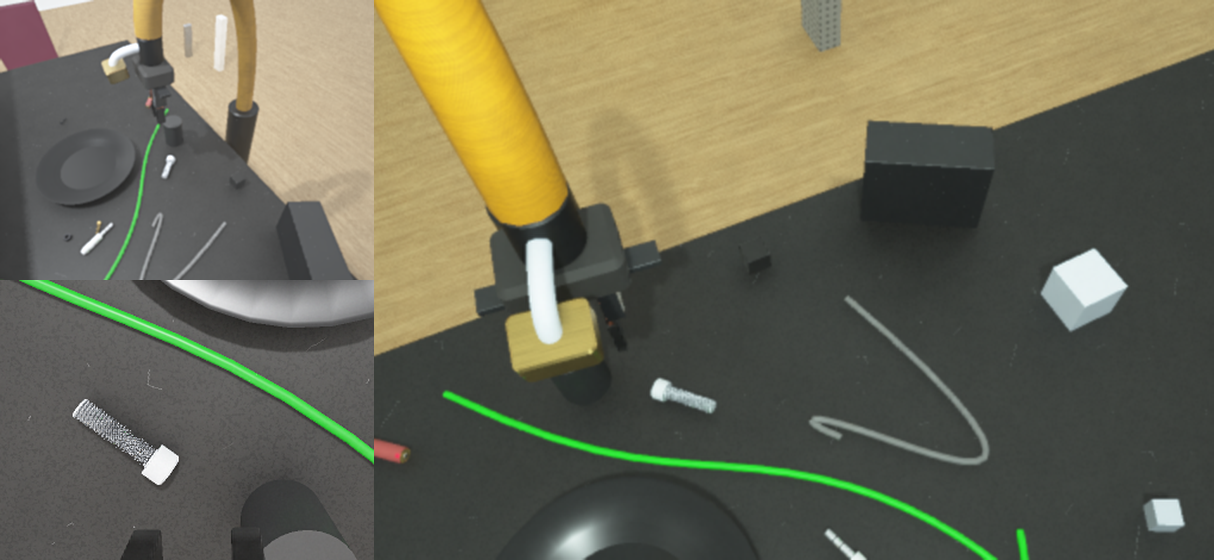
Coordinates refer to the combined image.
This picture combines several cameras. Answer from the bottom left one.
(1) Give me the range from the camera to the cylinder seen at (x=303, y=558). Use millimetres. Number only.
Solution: 184
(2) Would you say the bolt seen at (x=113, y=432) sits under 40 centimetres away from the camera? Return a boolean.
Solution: True
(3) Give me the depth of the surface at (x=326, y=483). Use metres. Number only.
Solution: 0.247
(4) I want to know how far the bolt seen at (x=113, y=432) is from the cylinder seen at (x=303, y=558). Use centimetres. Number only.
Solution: 11.3
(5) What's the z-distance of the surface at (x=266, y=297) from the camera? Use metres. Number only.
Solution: 0.213
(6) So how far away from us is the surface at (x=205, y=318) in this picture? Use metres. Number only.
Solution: 0.235
